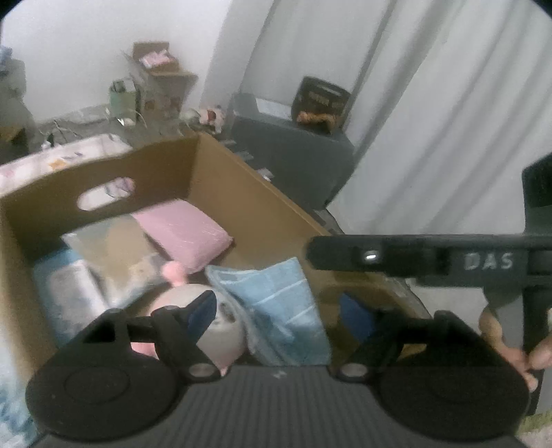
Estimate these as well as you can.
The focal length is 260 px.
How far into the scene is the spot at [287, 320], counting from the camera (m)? 0.238
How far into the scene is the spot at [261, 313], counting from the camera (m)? 0.233
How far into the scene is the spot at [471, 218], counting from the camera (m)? 0.887
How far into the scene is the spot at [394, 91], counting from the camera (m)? 0.927
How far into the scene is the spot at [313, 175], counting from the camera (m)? 1.123
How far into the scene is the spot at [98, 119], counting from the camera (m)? 1.226
